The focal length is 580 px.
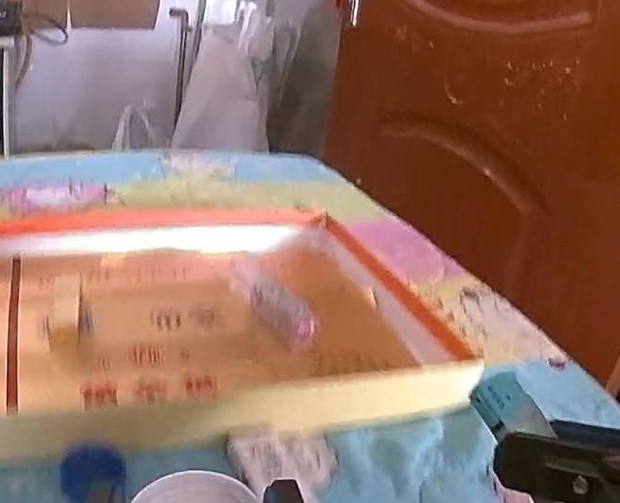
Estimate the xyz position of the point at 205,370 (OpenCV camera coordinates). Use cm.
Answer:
(-5.9, 6.8, 32.3)

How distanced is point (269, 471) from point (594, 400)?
0.263 meters

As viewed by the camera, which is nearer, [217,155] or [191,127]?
[217,155]

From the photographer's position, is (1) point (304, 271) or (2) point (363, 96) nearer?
(1) point (304, 271)

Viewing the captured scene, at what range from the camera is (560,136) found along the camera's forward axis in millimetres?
725

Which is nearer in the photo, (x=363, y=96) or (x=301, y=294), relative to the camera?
(x=301, y=294)

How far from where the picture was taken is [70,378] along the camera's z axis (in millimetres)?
293

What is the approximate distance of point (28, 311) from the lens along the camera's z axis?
0.343 m

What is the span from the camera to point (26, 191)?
0.558m

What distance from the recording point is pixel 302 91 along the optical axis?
1816mm

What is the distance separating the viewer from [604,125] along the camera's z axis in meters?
0.658

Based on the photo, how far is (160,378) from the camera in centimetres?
30.9

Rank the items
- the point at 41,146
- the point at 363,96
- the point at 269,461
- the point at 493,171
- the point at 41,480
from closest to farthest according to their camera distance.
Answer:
the point at 41,480 < the point at 269,461 < the point at 493,171 < the point at 363,96 < the point at 41,146

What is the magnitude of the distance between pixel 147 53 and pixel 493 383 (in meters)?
2.138

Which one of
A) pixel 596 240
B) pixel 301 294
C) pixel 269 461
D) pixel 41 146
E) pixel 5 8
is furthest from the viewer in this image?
pixel 41 146

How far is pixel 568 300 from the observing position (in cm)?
72.4

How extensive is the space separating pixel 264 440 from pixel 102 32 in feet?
6.773

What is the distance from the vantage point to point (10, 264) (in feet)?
1.312

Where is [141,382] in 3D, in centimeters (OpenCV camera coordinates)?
(-9.2, 7.1, 30.4)

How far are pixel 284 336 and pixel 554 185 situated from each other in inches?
21.19

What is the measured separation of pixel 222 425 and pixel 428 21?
880mm

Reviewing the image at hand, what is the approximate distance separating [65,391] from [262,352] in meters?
0.121

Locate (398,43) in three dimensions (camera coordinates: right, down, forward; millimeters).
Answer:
(176, -391, 1037)
